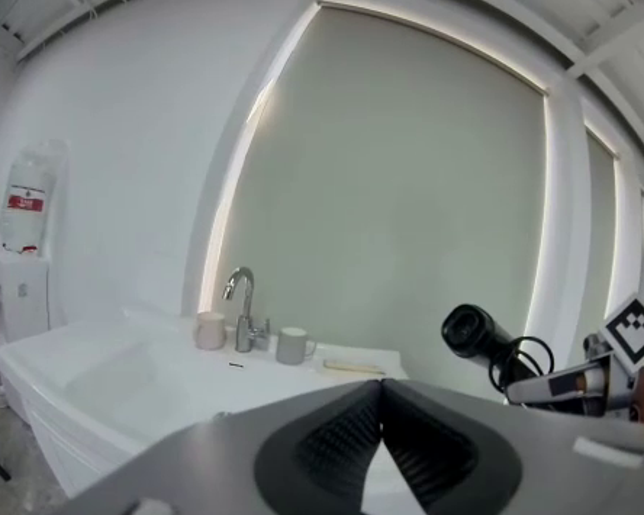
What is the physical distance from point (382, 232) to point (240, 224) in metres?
0.552

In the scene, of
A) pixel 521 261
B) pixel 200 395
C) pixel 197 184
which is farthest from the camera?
pixel 521 261

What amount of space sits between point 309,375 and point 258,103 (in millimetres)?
1058

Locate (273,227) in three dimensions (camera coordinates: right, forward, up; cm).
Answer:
(-18.6, 84.8, 11.6)

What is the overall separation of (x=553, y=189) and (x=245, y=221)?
1.574 m

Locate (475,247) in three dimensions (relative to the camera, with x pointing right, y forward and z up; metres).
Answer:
(0.674, 0.821, 0.057)

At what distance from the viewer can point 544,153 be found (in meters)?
0.827

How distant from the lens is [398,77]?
2.831 feet

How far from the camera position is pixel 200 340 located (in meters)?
0.573

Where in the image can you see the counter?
(125, 373)

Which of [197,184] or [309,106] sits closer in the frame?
[197,184]

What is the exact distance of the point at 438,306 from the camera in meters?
0.816

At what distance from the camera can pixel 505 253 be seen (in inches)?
32.14

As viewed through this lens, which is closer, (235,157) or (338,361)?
(338,361)

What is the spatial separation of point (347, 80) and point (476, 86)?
0.725m

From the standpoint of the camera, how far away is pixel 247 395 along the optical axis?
0.549 metres

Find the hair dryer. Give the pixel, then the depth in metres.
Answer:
(477, 335), 0.200 metres

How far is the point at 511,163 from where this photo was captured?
0.831 meters

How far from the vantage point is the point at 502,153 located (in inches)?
32.84
